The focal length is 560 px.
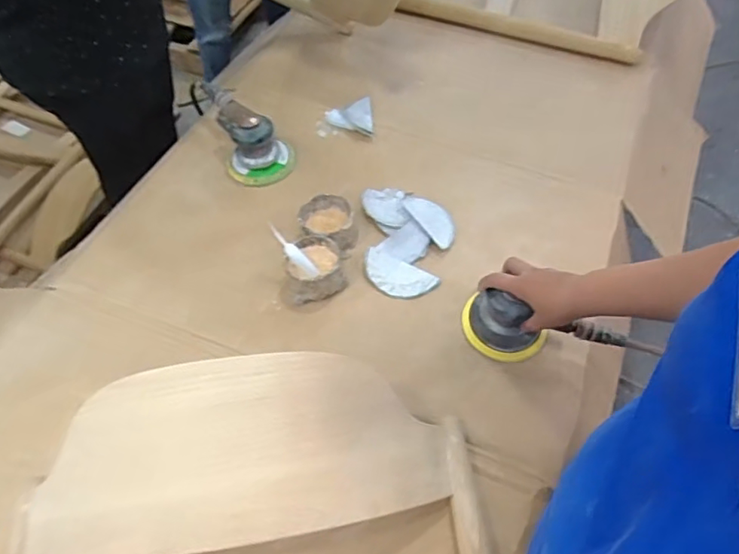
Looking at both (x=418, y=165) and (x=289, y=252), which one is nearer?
(x=289, y=252)

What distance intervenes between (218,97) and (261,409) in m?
0.631

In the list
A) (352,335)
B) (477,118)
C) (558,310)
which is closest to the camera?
(558,310)

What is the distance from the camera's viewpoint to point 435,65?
42.63 inches

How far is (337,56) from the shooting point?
1163mm

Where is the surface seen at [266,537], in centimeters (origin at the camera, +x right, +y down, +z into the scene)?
(-9.8, 24.9, 54.1)

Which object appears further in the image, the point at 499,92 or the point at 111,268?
the point at 499,92

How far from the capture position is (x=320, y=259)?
83.0 cm

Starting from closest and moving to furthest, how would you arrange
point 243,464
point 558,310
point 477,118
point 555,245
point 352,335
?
point 243,464 → point 558,310 → point 352,335 → point 555,245 → point 477,118

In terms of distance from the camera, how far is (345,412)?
1.932 ft

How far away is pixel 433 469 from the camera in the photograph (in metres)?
0.627

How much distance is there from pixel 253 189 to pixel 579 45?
685 millimetres

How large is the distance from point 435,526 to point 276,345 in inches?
12.06

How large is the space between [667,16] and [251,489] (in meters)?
1.106

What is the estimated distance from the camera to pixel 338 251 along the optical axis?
0.824 meters

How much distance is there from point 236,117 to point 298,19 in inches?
14.20

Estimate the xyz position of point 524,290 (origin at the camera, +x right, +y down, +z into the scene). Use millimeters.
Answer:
(191, 16, 680)

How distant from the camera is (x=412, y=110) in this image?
1020 mm

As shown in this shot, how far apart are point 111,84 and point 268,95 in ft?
0.882

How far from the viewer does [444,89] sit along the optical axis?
1.044m

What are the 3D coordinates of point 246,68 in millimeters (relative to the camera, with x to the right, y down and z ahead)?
(-238, -407, 1104)

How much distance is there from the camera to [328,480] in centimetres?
56.5

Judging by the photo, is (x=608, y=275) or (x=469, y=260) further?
(x=469, y=260)
